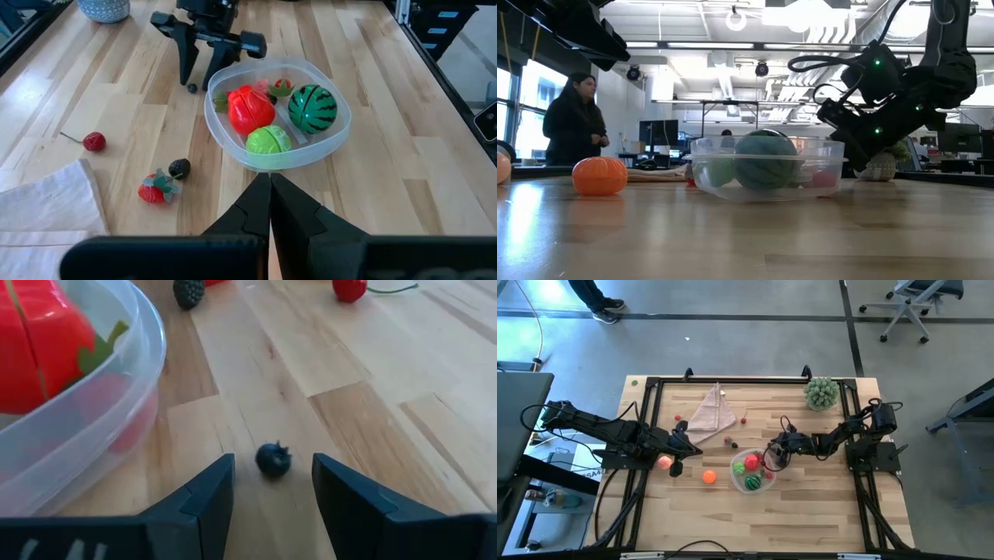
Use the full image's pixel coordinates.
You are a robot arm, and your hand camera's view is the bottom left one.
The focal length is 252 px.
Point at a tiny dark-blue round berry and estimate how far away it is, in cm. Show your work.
Position in the image: (273, 459)
Edges: (266, 443), (281, 476)
Apparent span = √((281 - 266)² + (476 - 443)²) = 36 px
Actual span ≈ 1.6 cm
Distance = focal length × actual span / apparent span = 252 × 1.6 / 36 = 11.2 cm
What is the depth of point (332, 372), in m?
0.146
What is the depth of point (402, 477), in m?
0.110
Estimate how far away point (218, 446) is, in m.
0.120
